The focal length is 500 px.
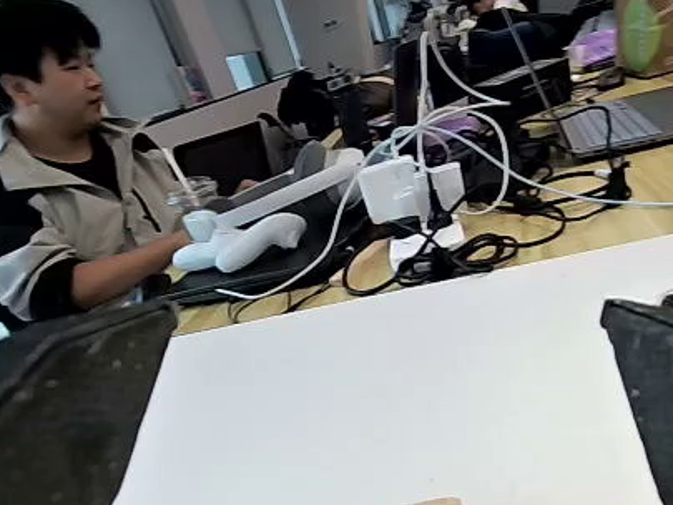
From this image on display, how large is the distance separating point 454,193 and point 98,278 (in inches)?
23.26

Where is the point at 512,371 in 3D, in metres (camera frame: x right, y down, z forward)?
(0.130, 0.088, 0.357)

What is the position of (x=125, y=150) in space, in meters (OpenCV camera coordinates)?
(-0.394, -0.191, 1.014)

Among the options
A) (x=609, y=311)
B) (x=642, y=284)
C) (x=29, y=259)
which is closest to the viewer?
(x=609, y=311)

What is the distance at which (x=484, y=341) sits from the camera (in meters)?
0.403

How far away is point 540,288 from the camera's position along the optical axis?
446 mm

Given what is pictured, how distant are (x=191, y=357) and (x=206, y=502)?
22.5cm

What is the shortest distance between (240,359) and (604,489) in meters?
0.361

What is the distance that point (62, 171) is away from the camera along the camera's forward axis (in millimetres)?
947

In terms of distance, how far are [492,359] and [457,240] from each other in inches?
8.50

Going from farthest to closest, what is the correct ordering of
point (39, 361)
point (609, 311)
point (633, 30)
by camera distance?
point (633, 30) → point (609, 311) → point (39, 361)

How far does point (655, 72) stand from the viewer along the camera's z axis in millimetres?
1118

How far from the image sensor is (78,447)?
0.231ft

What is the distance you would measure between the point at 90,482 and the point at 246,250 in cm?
66.1

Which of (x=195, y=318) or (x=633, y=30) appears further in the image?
(x=633, y=30)

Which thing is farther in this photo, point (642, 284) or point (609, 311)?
point (642, 284)

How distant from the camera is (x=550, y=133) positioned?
0.945 m

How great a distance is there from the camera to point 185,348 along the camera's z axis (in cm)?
59.1

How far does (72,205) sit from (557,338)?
33.90 inches

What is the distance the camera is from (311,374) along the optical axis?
0.448 metres

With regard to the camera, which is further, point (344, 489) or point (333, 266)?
point (333, 266)

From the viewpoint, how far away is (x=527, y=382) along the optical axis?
34.0cm

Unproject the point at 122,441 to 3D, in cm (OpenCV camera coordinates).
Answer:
(-3.3, 2.9, 8.0)
